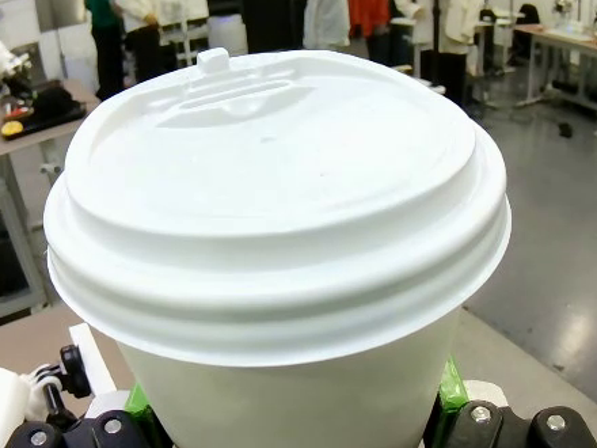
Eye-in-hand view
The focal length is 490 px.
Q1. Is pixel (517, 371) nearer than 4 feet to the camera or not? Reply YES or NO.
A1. NO

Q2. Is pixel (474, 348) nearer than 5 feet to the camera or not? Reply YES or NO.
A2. NO

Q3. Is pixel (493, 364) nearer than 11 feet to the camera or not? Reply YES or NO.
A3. YES

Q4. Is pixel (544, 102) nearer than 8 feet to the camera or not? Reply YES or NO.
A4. NO

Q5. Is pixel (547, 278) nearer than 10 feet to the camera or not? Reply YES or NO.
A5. YES

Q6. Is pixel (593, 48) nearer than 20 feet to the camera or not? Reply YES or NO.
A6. YES

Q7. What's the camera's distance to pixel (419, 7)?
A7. ~9.6 feet

